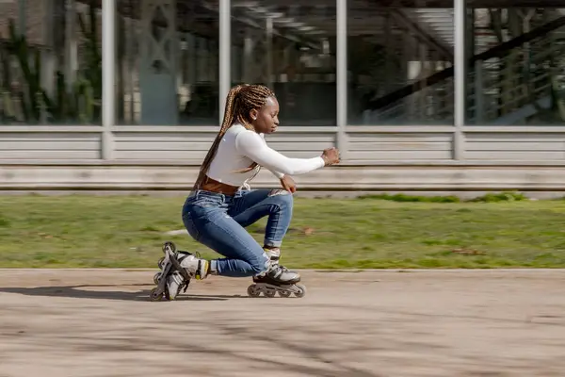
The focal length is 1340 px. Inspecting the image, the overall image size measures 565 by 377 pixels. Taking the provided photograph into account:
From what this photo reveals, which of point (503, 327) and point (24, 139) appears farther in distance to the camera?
point (24, 139)

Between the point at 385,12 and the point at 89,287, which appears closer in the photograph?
the point at 89,287

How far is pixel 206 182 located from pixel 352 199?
27.9 feet

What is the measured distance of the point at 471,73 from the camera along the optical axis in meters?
18.4

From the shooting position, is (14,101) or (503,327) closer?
(503,327)

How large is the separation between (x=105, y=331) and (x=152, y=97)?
11503 millimetres

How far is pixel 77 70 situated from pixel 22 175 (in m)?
1.82

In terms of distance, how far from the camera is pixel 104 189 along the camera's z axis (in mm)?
17500

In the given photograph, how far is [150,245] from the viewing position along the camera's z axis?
12016 mm

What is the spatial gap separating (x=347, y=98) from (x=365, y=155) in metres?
0.83

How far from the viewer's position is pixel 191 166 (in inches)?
713

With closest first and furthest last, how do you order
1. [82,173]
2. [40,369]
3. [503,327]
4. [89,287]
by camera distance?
1. [40,369]
2. [503,327]
3. [89,287]
4. [82,173]

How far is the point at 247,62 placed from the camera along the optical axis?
18.4m

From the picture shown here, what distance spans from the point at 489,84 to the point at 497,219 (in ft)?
15.7

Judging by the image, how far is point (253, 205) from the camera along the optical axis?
8914 millimetres

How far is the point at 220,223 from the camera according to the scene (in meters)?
8.74

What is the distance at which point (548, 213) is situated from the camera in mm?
14789

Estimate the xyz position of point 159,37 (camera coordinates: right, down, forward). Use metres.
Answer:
(-1.70, -2.09, 18.56)

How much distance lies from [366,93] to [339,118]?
0.54 metres

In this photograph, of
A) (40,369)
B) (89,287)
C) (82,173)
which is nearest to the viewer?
(40,369)

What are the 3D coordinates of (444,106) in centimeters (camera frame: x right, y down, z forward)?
(223, -112, 1844)

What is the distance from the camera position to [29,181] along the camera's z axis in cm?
1755

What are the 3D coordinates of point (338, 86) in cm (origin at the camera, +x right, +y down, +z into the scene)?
(76, -139, 1831)
